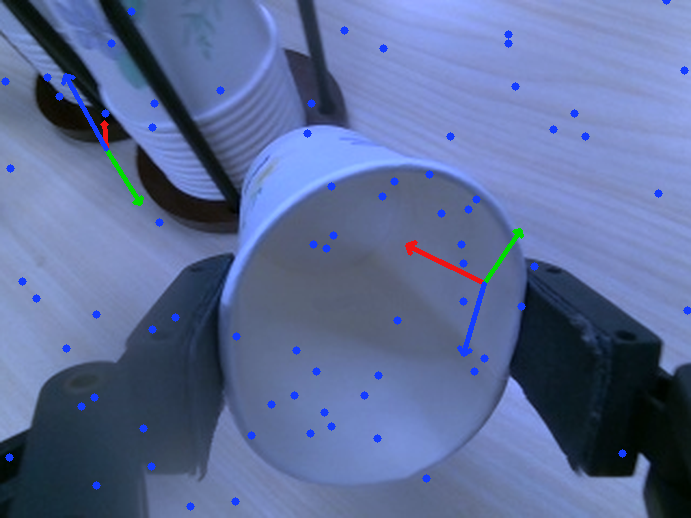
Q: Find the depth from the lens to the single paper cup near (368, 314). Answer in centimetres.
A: 14 centimeters.
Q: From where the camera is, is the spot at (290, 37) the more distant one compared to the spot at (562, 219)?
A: Yes.
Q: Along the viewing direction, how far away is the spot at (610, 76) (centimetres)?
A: 22 centimeters.
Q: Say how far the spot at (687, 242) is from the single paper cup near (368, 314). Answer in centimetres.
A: 13 centimeters.
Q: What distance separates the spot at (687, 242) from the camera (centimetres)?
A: 18 centimeters.
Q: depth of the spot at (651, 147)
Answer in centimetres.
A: 20 centimeters.
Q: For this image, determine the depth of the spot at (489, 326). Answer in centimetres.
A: 10 centimeters.
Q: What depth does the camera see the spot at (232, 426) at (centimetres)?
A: 18 centimeters.
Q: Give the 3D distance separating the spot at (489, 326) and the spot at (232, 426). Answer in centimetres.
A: 12 centimeters.
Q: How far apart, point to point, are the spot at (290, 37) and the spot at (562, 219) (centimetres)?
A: 18 centimeters.
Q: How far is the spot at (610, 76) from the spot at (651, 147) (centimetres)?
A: 4 centimeters.
